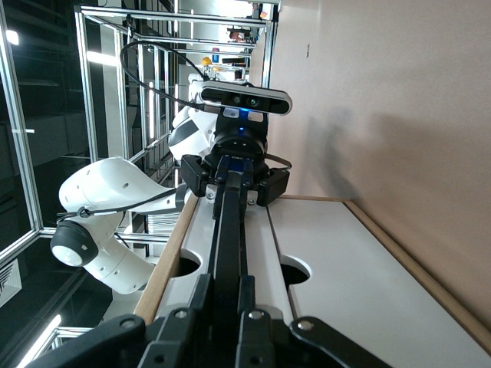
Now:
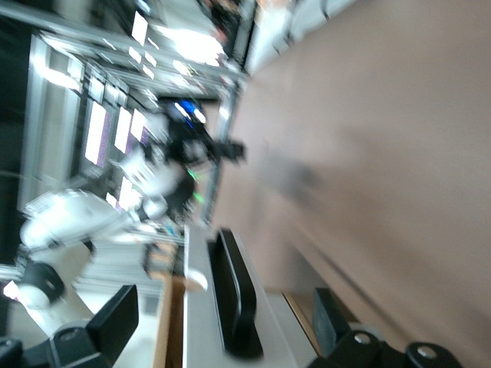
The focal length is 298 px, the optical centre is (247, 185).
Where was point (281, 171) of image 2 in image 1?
[327, 64]
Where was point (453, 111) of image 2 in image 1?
out of view
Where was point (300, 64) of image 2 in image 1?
out of view
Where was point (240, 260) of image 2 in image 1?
moved
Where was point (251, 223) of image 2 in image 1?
[301, 146]
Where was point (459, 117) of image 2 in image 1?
out of view
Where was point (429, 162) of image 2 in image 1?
out of view
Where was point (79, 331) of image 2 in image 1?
on the gripper
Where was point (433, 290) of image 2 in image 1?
out of view
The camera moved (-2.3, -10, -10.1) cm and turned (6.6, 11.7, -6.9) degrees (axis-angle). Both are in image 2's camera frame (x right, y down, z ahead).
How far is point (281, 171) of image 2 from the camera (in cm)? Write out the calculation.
Match in image 1: (327, 64)
Lens distortion: small
Corrected for the turn = (327, 64) rotated by (-6.6, -11.7, 6.9) degrees = (274, 112)
Shift in y = 112 − 171 = -59 px
Pixels from centre = 112 − 185 = -73 px
Depth = (focal length × move down − pixels from centre × move ahead) / shift = (298 × (-10) − (-73) × (-10.1)) / (-59) = (-2980 − 737.3) / (-59) = -3717.3 / (-59) = 63.0 cm
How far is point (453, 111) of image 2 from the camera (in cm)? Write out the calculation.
Match in image 1: out of view, so can't triangulate
Depth ≈ 24.7 cm
